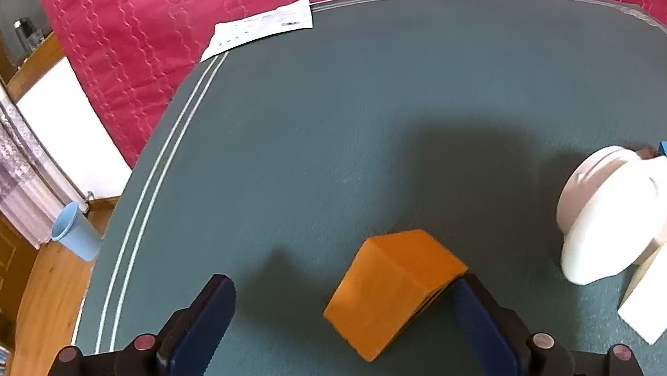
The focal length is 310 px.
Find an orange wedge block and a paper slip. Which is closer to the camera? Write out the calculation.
Orange wedge block: at (395, 275), depth ≈ 9.8 cm
Paper slip: at (292, 16), depth ≈ 34.9 cm
Comparison: 9.8 < 34.9
Answer: orange wedge block
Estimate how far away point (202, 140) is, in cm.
22.2
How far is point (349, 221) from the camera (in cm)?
15.1
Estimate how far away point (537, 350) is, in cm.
6.4
